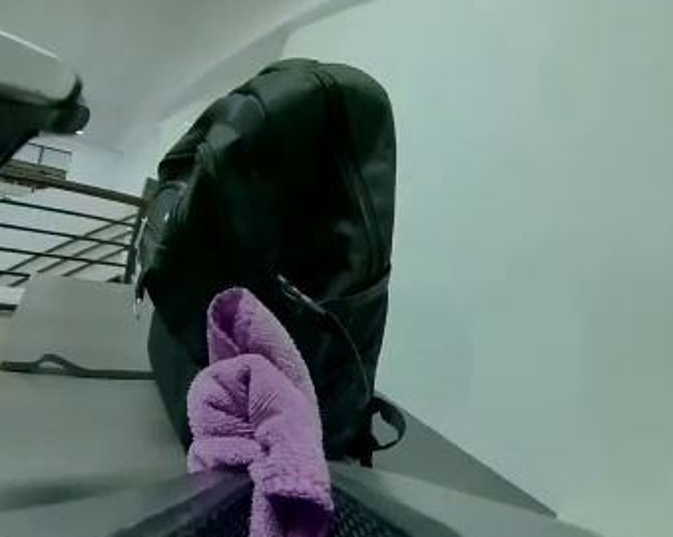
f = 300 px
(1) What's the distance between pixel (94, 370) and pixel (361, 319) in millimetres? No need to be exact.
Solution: Around 452 mm
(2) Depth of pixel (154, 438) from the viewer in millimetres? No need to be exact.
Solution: Around 313 mm
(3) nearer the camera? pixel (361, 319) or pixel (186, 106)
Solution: Pixel (361, 319)
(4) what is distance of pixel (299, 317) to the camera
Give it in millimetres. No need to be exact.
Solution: Around 275 mm
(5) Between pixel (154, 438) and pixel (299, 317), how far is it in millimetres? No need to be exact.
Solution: Around 276 mm
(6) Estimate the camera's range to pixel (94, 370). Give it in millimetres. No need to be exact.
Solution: Around 385 mm
